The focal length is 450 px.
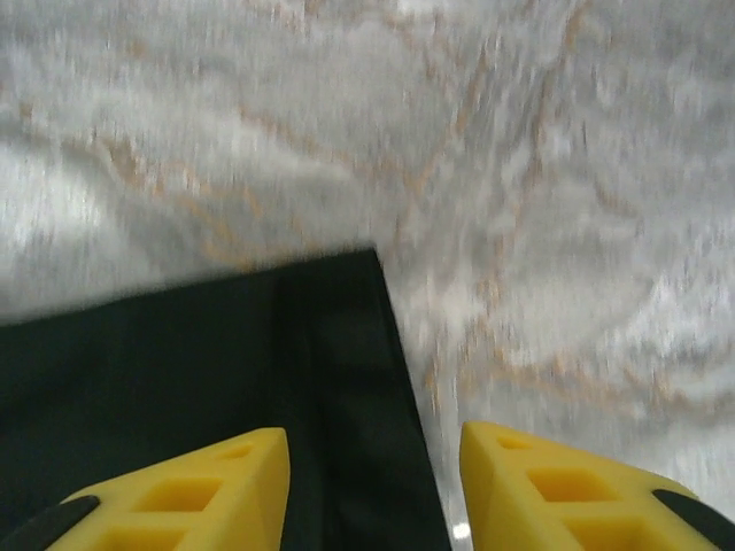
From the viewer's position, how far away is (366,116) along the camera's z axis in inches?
6.47

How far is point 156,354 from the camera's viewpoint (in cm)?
16.2

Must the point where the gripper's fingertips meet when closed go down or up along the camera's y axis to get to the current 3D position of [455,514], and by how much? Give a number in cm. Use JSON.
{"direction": "down", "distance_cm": 5.4}

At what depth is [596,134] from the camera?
0.533 feet

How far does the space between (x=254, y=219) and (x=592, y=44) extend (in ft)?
0.457

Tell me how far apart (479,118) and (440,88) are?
0.059 ft

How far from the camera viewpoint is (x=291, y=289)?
16.2 centimetres

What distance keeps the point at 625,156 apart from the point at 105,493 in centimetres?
18.1

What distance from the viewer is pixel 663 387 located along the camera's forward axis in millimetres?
163

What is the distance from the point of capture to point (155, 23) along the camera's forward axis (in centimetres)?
16.6

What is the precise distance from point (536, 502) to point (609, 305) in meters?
0.123

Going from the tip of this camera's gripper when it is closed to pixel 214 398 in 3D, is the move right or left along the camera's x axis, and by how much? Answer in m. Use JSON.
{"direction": "left", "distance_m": 0.056}

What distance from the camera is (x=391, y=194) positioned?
6.48 inches

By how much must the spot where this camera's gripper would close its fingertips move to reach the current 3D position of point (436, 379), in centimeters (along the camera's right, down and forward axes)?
(2.4, 0.3, 7.2)

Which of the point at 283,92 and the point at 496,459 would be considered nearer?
the point at 496,459

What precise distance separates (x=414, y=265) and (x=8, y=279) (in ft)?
0.505

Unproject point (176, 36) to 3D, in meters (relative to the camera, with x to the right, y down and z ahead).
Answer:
(-0.072, -0.090, 0.166)

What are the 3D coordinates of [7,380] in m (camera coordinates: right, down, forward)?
(-0.126, 0.037, 0.155)

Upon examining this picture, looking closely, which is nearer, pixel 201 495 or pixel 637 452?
pixel 201 495

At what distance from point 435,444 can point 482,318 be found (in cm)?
5.0

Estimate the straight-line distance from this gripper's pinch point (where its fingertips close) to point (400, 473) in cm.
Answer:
7.5

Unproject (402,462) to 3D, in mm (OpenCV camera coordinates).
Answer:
(12, 66, 160)

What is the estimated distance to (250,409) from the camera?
0.518 ft

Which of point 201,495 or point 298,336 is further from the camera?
point 298,336

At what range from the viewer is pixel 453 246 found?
0.164 meters
